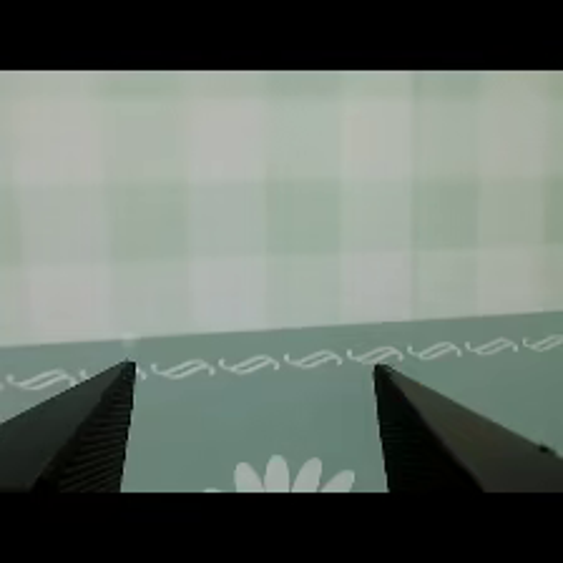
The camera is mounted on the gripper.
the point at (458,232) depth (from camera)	330 mm
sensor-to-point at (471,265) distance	335 mm
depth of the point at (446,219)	328 mm
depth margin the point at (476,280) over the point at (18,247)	47 mm
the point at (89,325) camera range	301 mm
